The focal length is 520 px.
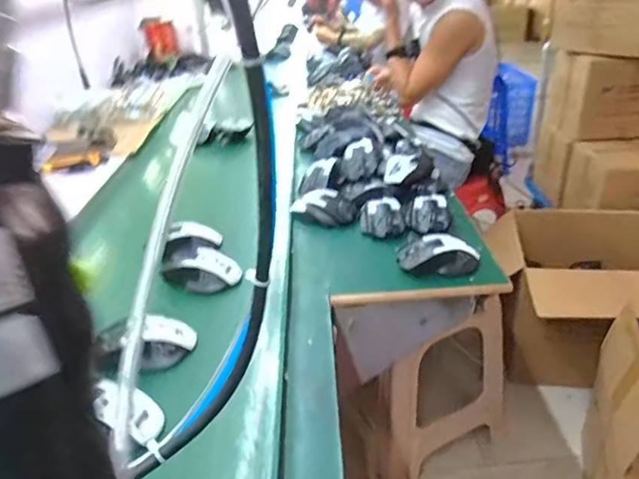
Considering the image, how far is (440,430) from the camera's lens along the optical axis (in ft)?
4.259

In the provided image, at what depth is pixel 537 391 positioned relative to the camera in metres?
1.499

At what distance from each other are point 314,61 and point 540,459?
155.6cm

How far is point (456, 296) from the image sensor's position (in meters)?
0.696

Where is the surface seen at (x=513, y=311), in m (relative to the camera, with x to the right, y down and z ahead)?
(0.548, 0.205, 1.430)

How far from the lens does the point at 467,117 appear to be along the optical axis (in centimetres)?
155.0

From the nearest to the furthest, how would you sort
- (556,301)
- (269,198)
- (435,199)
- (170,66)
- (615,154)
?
1. (269,198)
2. (435,199)
3. (556,301)
4. (615,154)
5. (170,66)

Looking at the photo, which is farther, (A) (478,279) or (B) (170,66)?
(B) (170,66)

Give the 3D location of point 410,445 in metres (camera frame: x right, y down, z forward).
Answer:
(0.223, 0.504, 1.256)

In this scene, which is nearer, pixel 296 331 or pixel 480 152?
pixel 296 331

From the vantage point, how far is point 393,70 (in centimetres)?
151.4

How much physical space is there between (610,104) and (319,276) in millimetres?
1847

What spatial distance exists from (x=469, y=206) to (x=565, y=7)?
968mm

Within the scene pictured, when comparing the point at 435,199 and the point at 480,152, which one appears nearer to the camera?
the point at 435,199

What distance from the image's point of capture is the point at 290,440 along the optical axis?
1.651 feet

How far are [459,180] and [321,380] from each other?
120.9 centimetres

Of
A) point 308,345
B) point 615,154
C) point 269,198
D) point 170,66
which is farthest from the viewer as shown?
point 170,66

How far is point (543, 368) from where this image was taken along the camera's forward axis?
1.493 metres

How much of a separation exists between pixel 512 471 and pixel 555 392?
0.340m

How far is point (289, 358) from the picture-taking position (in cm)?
60.8

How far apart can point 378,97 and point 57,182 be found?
868 millimetres

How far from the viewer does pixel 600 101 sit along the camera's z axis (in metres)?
2.018

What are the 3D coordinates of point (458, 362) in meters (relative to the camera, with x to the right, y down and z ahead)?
(0.404, 0.356, 1.474)
